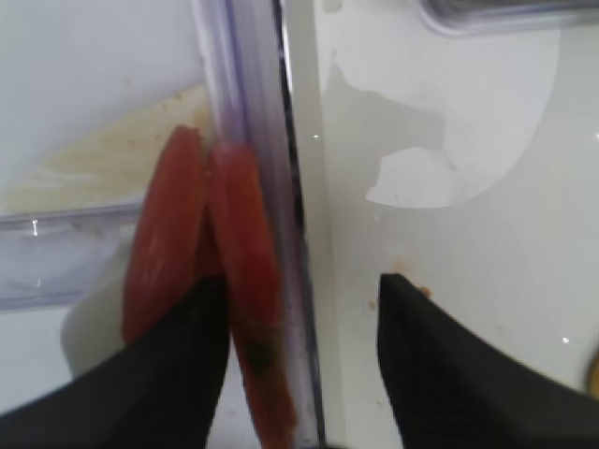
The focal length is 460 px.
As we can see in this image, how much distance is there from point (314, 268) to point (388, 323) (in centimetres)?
5.3

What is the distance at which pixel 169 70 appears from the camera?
0.431ft

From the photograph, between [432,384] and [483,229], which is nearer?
[432,384]

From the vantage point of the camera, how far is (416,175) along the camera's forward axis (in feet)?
0.48

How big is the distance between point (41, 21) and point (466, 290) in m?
0.16

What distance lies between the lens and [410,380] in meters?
0.09

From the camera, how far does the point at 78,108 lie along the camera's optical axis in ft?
0.44

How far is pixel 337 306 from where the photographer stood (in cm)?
16.5

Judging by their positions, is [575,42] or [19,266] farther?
[19,266]

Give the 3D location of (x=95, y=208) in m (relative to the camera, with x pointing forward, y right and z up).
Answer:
(0.148, -0.066, -0.002)

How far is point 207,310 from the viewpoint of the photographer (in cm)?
9.9

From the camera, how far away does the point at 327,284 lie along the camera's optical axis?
161 mm

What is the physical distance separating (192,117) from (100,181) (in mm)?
36

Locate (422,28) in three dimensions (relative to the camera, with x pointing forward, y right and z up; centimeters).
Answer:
(12.8, 3.4, 4.8)

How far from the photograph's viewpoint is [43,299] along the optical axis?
0.530ft

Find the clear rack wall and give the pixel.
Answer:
(245, 130)

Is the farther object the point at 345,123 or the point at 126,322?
the point at 345,123

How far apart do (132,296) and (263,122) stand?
0.211 ft
